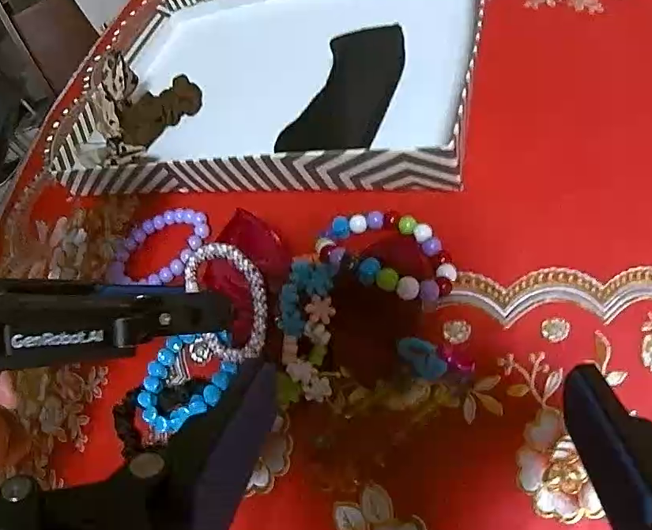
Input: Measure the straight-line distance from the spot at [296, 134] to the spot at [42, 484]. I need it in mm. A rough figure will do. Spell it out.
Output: two hundred eighty-five millimetres
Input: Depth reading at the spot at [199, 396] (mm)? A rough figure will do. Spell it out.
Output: two hundred thirty millimetres
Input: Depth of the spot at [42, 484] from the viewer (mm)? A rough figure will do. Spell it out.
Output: two hundred sixty-three millimetres
